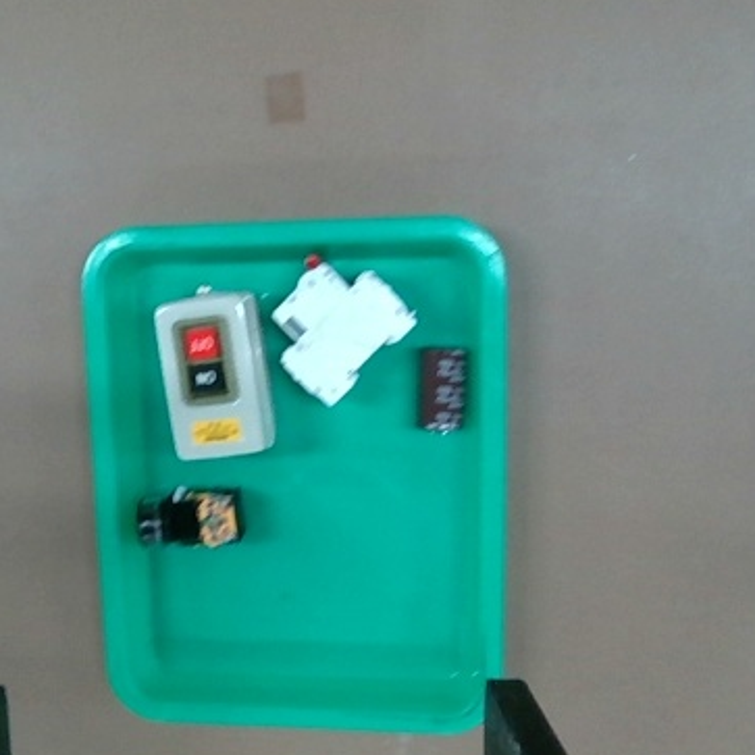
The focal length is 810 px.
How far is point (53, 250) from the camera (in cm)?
53.8
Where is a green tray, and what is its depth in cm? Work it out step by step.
Pixel: (317, 614)
Edge pixels: (295, 221), (295, 726)
Size in the image = 726 - 221 = 505 px
Actual size ≈ 33.4 cm
Depth = focal length · actual size / size in the image = 810 · 33.4 / 505 = 53.6 cm
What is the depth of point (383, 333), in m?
0.485
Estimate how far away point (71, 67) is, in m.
0.518
